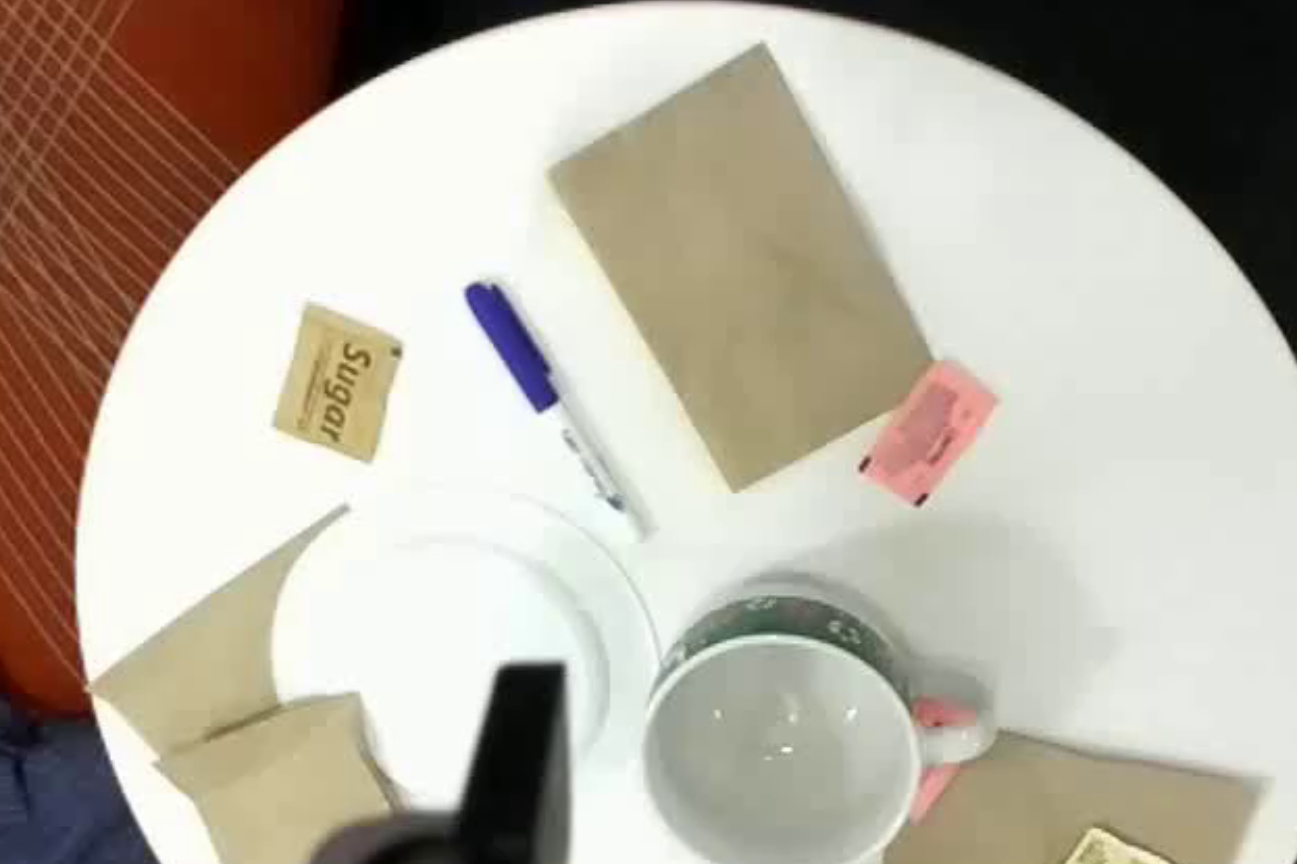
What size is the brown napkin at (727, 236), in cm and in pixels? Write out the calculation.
Physical span: about 16.1 cm
Opposite edges: (656, 108), (838, 435)
Apparent span = sqrt((838 - 656)^2 + (435 - 108)^2) = 374 px
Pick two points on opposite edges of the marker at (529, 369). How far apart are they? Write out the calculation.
Physical span: about 12.3 cm
Opposite edges: (475, 284), (623, 515)
Apparent span = sqrt((623 - 475)^2 + (515 - 284)^2) = 274 px
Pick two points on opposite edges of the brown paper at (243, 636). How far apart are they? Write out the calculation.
Physical span: about 5.0 cm
Opposite edges: (211, 592), (272, 676)
Apparent span = sqrt((272 - 211)^2 + (676 - 592)^2) = 104 px
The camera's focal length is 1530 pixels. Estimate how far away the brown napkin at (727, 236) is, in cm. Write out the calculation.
Depth = focal length * physical span / apparent span = 1530 * 16.1 / 374 = 65.9 cm
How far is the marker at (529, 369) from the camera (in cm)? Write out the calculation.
Depth = focal length * physical span / apparent span = 1530 * 12.3 / 274 = 68.7 cm
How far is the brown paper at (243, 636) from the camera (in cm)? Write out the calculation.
Depth = focal length * physical span / apparent span = 1530 * 5.0 / 104 = 73.6 cm
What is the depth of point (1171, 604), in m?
0.69
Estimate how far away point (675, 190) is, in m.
0.65
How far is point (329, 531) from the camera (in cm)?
71.7
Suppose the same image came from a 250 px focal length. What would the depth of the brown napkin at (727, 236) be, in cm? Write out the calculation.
Depth = focal length * physical span / apparent span = 250 * 16.1 / 374 = 10.8 cm
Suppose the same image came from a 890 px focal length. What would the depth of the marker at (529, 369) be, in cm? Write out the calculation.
Depth = focal length * physical span / apparent span = 890 * 12.3 / 274 = 40.0 cm
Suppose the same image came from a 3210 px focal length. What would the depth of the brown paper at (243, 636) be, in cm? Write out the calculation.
Depth = focal length * physical span / apparent span = 3210 * 5.0 / 104 = 154.3 cm
